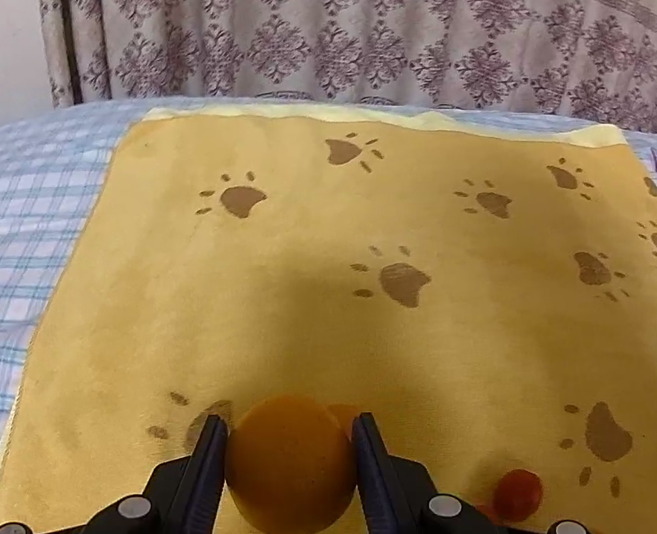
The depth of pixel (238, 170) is 39.2 cm.
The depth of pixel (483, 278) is 32.3 cm.
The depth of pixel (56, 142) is 42.3 cm.
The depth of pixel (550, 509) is 19.3 cm.
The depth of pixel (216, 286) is 28.6 cm.
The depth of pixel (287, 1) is 70.3 cm.
